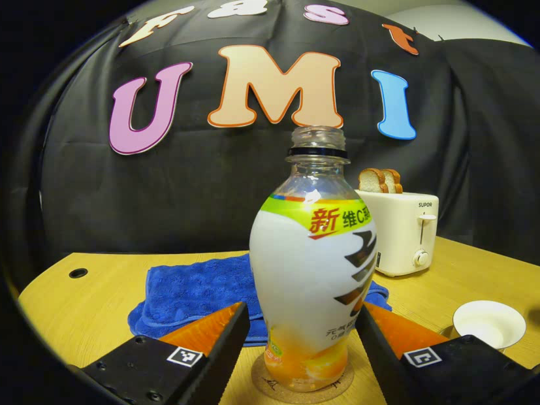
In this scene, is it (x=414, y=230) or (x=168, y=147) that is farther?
(x=168, y=147)

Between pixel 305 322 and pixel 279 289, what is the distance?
25 millimetres

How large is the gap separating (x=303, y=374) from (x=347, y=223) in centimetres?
12.6

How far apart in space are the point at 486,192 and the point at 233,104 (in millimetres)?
1125

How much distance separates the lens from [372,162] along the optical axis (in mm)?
625

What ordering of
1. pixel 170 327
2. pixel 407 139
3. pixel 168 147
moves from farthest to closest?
pixel 407 139, pixel 168 147, pixel 170 327

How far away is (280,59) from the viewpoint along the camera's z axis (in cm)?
51.7

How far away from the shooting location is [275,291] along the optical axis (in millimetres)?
87

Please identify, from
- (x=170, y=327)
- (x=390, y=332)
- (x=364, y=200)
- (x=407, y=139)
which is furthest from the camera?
(x=407, y=139)

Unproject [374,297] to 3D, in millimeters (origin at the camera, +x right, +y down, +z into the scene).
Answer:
(132, 141, 222)

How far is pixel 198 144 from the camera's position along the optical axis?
53.2 centimetres

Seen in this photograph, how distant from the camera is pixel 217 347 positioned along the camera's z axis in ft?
0.251

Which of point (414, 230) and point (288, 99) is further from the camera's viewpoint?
point (288, 99)

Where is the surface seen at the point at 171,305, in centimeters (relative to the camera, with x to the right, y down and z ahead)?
(-12.4, 13.2, 20.2)

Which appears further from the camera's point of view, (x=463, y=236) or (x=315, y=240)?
(x=463, y=236)

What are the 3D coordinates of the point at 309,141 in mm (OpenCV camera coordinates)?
(18, -34, 96)

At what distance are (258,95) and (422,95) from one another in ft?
2.248

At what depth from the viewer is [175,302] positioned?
20.9 centimetres

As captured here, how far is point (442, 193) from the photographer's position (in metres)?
0.658

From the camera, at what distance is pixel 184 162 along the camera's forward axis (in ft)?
1.751

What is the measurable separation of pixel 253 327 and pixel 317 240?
177 mm

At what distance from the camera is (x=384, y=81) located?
581 millimetres

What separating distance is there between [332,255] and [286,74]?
64.5cm
